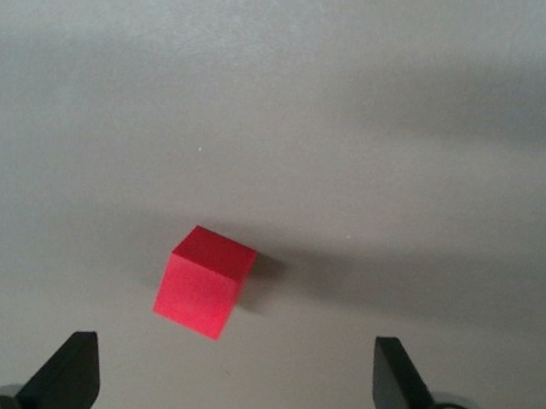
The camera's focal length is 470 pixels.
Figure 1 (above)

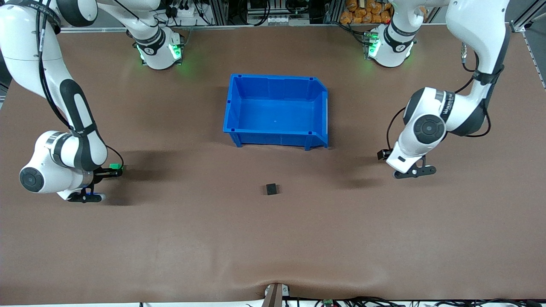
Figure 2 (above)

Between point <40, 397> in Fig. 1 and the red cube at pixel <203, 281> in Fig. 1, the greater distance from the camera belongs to the red cube at pixel <203, 281> in Fig. 1.
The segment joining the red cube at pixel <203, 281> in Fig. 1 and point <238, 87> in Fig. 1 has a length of 94 mm.
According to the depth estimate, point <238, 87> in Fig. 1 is 221 mm from the camera.
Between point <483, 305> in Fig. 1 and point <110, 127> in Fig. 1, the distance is 207 mm.
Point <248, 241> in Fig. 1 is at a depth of 245 mm.
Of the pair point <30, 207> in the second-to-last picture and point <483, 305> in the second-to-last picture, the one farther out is point <30, 207> in the second-to-last picture.
